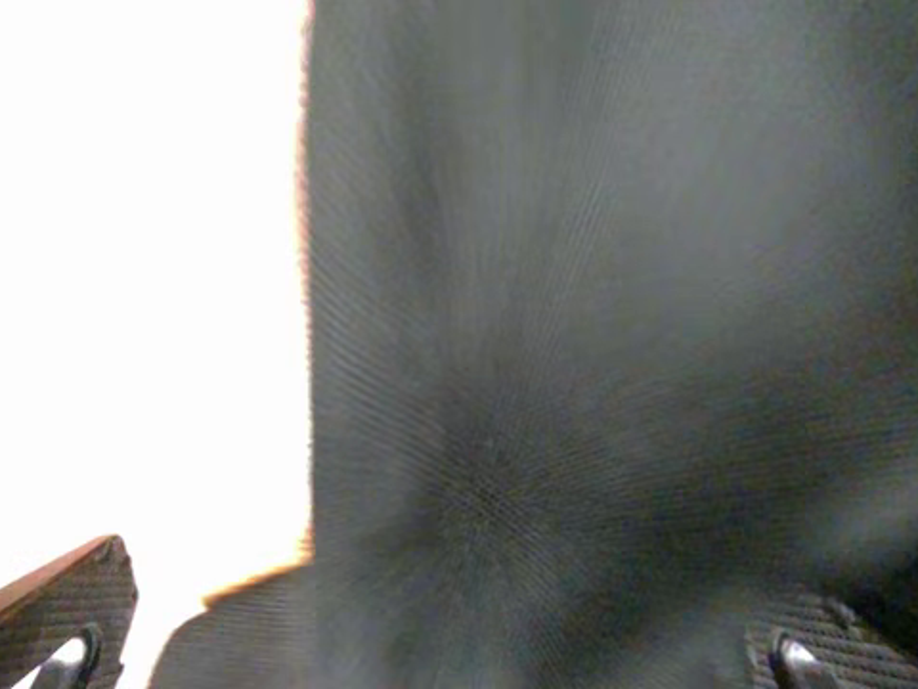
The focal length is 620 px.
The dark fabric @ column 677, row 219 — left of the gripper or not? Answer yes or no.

No.

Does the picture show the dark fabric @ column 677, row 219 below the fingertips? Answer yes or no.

No.

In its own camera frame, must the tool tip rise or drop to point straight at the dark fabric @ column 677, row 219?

Up.

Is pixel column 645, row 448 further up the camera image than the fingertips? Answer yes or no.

Yes.

